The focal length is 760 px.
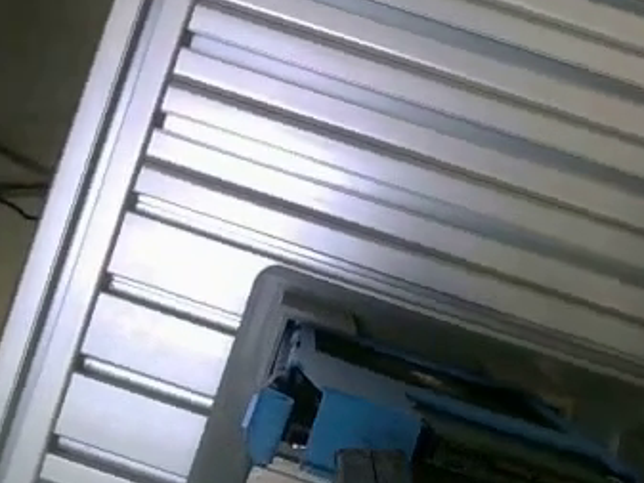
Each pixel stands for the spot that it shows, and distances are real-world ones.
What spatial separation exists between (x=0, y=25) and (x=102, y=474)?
1.009 meters

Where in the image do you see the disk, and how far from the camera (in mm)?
[515, 451], 206 mm

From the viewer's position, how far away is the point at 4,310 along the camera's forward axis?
1204 millimetres

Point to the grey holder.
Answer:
(276, 298)

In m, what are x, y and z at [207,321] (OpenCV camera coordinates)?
(-0.053, 0.037, 0.352)

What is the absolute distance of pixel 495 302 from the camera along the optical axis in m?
0.348

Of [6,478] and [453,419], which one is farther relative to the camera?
[6,478]

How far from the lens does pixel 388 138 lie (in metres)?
0.345

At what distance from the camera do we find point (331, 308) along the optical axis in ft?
1.090

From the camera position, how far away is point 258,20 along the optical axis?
0.345 meters

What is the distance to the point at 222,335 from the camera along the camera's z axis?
0.350 m

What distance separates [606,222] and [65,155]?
0.252 meters

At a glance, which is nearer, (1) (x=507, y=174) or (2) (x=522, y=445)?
(2) (x=522, y=445)

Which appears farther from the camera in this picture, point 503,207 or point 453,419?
point 503,207

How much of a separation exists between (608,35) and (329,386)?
0.774ft

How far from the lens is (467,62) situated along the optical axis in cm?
34.3

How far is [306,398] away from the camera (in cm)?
19.8

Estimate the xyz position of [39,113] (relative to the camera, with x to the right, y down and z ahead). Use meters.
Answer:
(-0.446, -0.202, 1.166)

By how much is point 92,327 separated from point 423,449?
207mm
